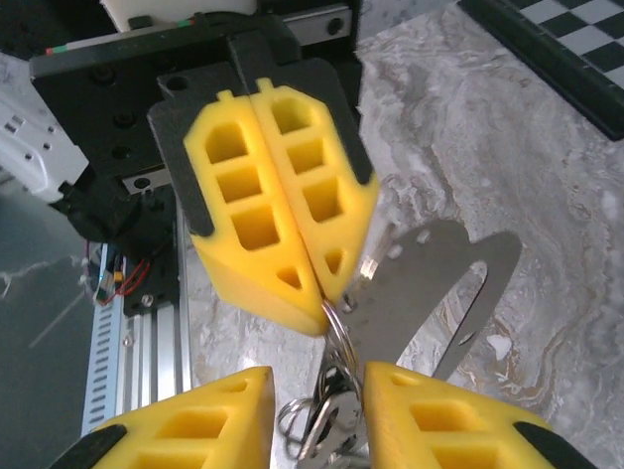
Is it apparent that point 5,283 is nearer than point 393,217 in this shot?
No

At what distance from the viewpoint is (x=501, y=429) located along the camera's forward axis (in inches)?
2.39

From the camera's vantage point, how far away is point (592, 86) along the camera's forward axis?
0.407 meters

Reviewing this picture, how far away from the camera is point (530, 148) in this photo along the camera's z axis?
1.411 ft

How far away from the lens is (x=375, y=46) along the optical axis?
0.619 m

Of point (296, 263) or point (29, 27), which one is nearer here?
point (296, 263)

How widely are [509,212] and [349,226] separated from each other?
1.167 feet

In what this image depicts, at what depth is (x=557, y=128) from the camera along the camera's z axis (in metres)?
0.434

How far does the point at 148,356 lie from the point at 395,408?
1.396ft

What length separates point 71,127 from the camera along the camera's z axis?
0.364ft

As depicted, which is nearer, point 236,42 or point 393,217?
point 236,42

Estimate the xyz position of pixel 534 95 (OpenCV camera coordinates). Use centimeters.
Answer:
(27.2, -17.0, 46.9)

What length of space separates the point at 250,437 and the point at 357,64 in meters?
0.129

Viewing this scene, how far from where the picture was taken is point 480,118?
474 mm

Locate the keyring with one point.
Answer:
(338, 330)

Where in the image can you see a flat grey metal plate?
[447,279]

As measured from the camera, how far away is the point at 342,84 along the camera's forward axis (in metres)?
0.147

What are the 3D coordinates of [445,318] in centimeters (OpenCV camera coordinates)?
(12.4, 7.8, 35.8)

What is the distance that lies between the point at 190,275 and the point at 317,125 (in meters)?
0.408
